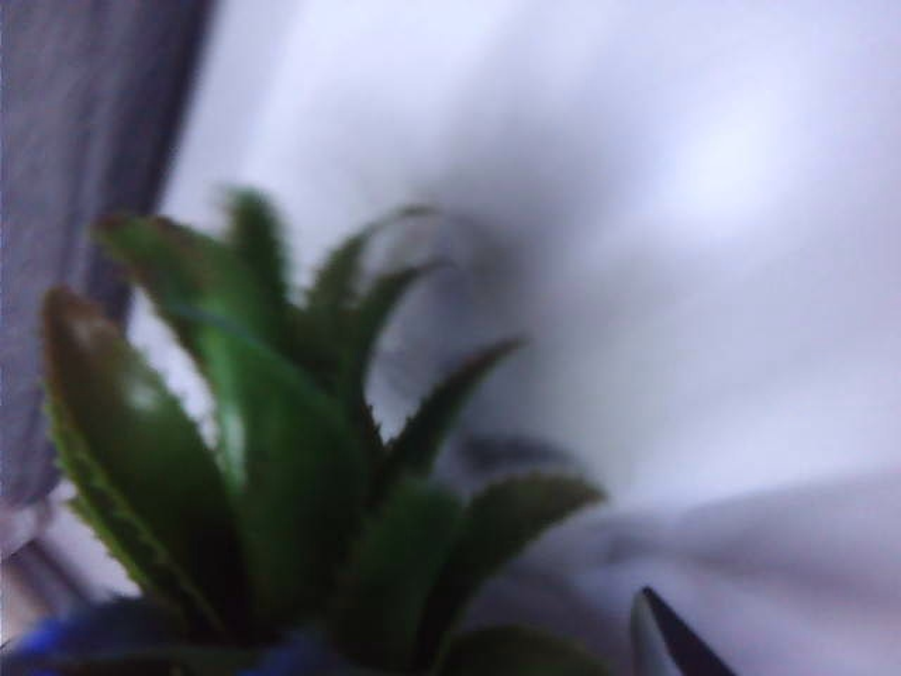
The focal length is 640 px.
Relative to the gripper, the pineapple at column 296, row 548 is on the left.
